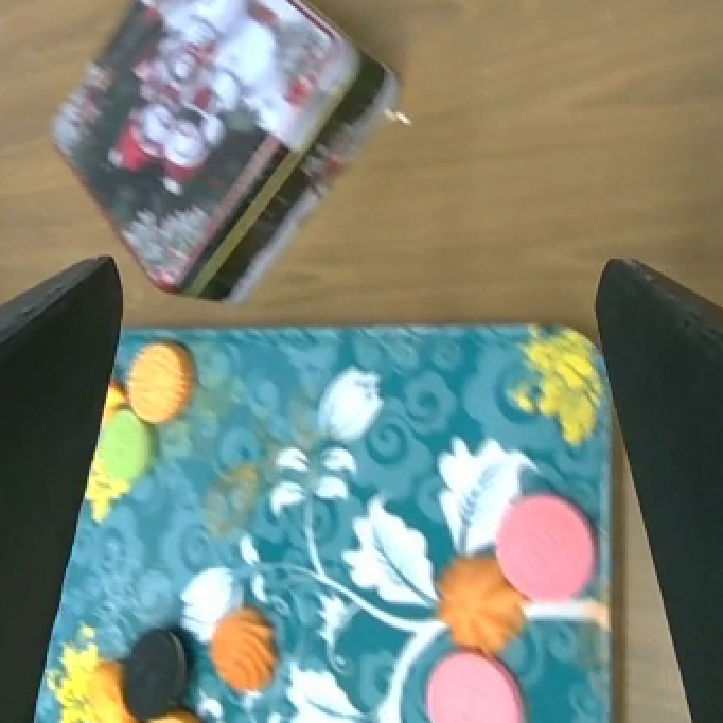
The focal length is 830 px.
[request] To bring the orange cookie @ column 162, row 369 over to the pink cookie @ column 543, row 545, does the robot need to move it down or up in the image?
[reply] Down
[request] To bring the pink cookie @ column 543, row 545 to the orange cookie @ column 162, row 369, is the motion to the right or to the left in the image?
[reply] Left
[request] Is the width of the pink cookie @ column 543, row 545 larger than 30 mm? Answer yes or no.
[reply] Yes
